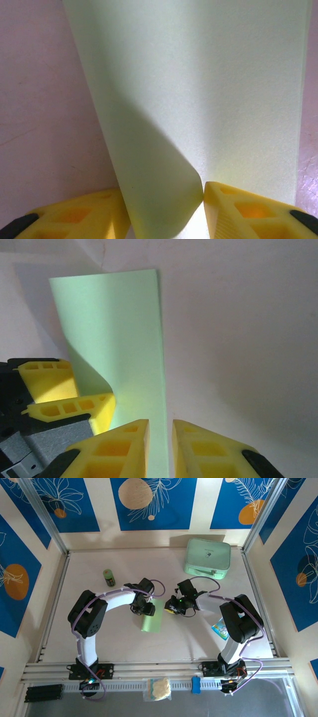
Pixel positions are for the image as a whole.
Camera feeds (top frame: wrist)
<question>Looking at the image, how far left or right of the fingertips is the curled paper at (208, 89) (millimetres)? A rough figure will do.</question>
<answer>18 millimeters to the right</answer>
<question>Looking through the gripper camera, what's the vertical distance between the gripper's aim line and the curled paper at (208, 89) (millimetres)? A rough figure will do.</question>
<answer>49 millimeters up</answer>
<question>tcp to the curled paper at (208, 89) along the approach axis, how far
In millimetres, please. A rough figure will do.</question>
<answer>Around 5 millimeters</answer>
